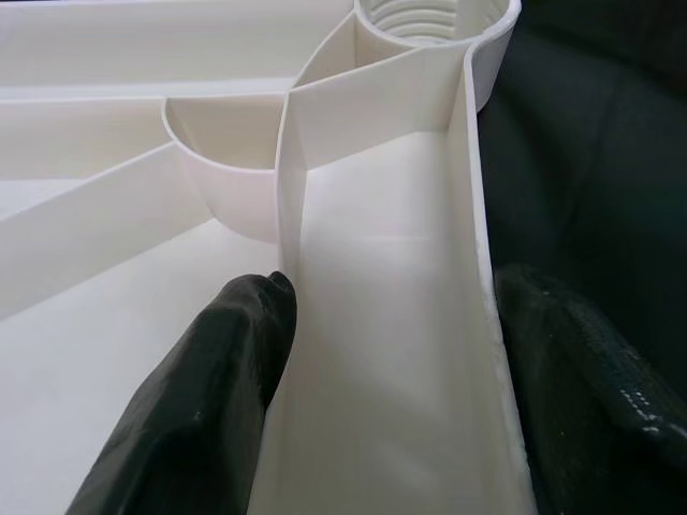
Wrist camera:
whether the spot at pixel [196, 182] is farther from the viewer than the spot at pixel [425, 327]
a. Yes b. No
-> a. Yes
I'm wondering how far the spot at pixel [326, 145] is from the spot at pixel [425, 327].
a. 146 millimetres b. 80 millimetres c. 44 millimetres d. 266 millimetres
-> b. 80 millimetres
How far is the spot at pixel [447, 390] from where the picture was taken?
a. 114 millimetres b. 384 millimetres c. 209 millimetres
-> a. 114 millimetres
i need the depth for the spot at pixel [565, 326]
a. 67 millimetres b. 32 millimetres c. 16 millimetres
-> a. 67 millimetres
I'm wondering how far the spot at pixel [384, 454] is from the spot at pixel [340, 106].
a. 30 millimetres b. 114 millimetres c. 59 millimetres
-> b. 114 millimetres
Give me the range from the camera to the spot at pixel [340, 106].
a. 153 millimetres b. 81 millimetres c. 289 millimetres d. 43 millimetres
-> a. 153 millimetres
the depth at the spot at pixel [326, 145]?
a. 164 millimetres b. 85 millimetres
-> a. 164 millimetres
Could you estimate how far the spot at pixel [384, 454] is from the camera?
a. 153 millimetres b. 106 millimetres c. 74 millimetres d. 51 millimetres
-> b. 106 millimetres
